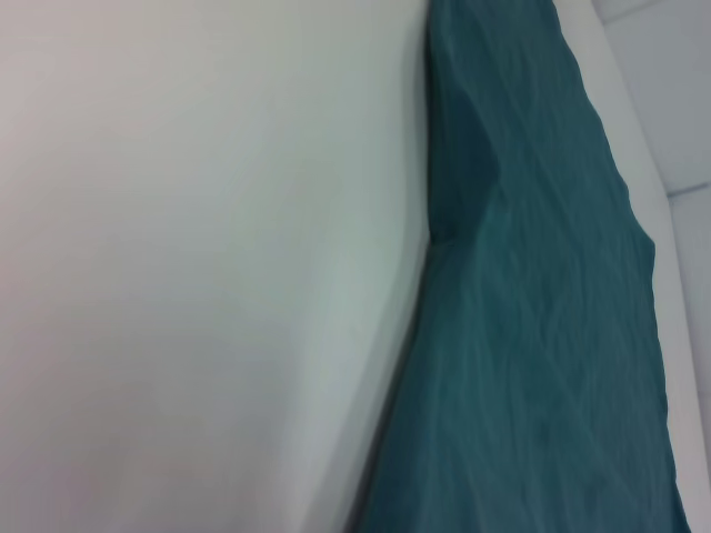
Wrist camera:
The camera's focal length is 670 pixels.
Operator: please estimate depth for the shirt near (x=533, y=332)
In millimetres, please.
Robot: 385 mm
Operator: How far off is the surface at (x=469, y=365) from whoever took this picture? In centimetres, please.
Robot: 28.8 cm
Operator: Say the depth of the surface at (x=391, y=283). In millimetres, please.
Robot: 264 mm
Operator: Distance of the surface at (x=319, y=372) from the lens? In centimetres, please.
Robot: 21.0 cm
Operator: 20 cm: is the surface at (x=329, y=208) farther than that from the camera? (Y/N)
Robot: Y
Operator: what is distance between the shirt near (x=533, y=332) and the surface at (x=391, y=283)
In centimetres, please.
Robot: 15.3 cm
